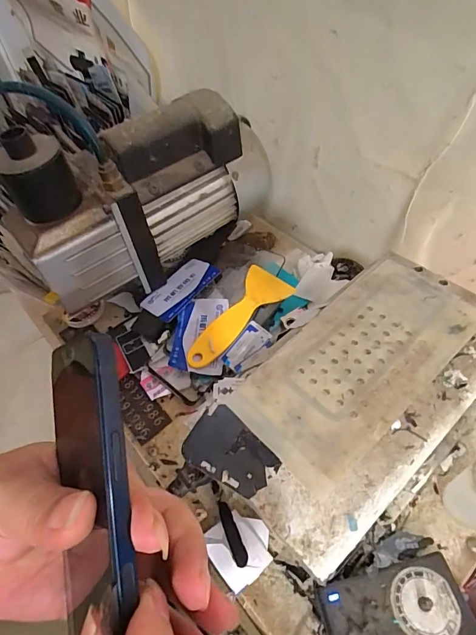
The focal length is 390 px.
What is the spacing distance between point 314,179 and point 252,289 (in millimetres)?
209

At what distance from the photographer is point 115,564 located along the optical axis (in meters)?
0.135

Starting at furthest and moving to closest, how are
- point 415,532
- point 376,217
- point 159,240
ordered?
1. point 376,217
2. point 159,240
3. point 415,532

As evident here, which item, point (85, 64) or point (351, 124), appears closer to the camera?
point (351, 124)

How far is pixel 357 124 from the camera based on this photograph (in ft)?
1.370

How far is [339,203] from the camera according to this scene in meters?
0.501

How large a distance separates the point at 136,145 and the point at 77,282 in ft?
0.452

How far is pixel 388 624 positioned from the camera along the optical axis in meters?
0.242

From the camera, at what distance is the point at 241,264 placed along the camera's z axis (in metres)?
0.447

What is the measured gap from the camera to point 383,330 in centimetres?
25.9

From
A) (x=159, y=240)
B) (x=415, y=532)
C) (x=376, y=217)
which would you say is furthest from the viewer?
(x=376, y=217)

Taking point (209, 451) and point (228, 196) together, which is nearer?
point (209, 451)

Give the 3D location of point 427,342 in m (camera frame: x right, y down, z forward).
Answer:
(0.122, 0.016, 0.250)

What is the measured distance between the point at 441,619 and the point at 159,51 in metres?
0.775

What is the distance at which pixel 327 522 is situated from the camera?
0.785 ft

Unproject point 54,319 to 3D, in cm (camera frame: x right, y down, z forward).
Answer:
(-21.8, 0.3, 46.3)

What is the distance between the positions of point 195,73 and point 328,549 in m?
0.726

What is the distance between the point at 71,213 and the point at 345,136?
1.008 ft

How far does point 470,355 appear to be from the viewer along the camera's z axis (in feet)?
0.982

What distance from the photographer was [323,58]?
1.510 feet

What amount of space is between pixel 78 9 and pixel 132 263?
21.28 inches

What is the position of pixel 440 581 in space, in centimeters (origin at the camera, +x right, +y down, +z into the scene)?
(13.2, 17.2, 25.4)

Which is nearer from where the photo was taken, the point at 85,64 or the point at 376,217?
the point at 376,217
